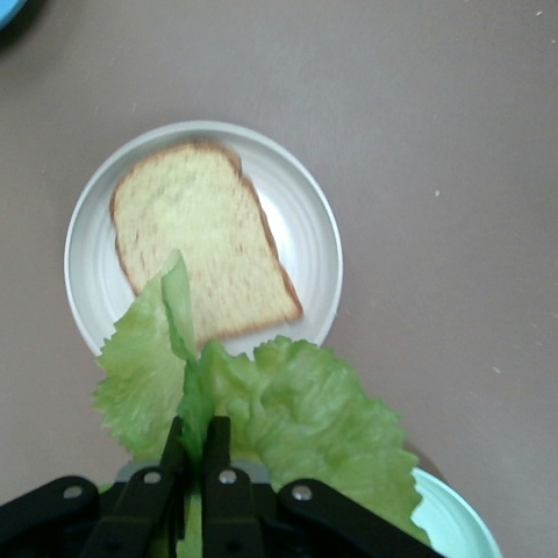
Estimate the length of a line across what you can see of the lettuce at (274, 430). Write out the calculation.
Actual size ≈ 12.4 cm
Opposite edges: (116, 329), (409, 518)
Size in the image = √((409 - 116)² + (518 - 329)²) = 349 px
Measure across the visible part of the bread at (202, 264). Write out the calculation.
Actual size ≈ 13.8 cm
Opposite edges: (158, 153), (231, 336)
Size in the image = √((231 - 158)² + (336 - 153)²) = 197 px
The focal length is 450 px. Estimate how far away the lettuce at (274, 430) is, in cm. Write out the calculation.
Depth = focal length × actual size / size in the image = 450 × 12.4 / 349 = 16.0 cm
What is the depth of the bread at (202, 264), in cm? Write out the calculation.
Depth = focal length × actual size / size in the image = 450 × 13.8 / 197 = 31.5 cm
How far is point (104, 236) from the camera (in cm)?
32.8
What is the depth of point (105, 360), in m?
0.17
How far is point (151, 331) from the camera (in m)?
0.17
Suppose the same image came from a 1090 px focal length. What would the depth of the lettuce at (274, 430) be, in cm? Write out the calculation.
Depth = focal length × actual size / size in the image = 1090 × 12.4 / 349 = 38.7 cm
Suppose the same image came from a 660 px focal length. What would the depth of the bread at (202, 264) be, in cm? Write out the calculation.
Depth = focal length × actual size / size in the image = 660 × 13.8 / 197 = 46.2 cm
